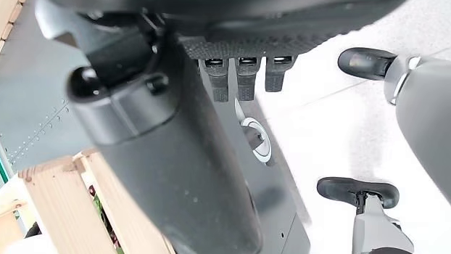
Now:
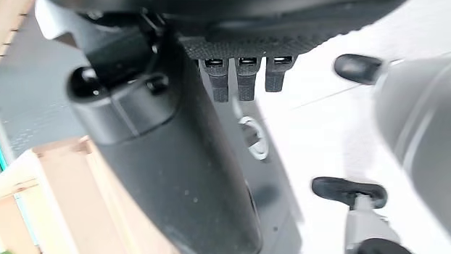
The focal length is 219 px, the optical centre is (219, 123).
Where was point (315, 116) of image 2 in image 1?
[319, 115]
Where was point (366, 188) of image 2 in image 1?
[375, 187]
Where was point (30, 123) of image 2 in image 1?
[25, 135]
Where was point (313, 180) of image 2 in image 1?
[319, 181]
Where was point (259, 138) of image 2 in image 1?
[262, 140]
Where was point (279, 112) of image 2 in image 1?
[281, 112]
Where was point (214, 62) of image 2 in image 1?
on the gripper
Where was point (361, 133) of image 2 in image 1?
[368, 131]
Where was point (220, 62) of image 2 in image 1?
on the gripper
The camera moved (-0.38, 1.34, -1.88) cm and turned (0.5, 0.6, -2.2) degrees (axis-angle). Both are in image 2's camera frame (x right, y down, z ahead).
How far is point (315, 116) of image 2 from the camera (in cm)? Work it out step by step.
Match in image 1: (319, 115)
Lens distortion: small
Without the rotation = (319, 115) rotated by (-0.5, -0.6, 2.2) degrees = (316, 121)
Disparity in y = 121 - 116 = 5 px, too small to triangulate
Depth ~ 62.3 cm
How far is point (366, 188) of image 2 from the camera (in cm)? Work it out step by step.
Match in image 1: (375, 187)
Lens distortion: small
Without the rotation = (375, 187) rotated by (-0.5, -0.6, 2.2) degrees = (369, 194)
Disparity in y = 194 - 188 = 6 px, too small to triangulate
Depth ~ 59.2 cm
